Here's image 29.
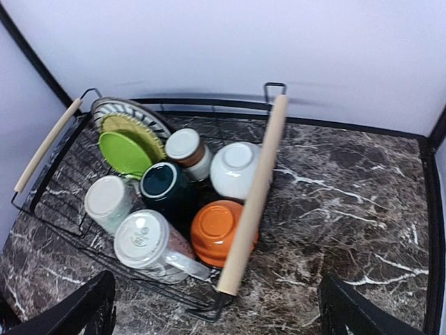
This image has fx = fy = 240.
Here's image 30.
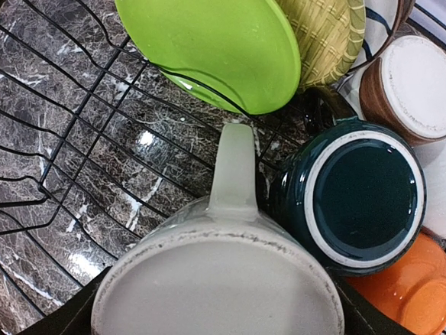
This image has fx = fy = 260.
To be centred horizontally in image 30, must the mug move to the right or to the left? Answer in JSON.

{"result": "left"}

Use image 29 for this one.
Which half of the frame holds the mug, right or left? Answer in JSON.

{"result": "left"}

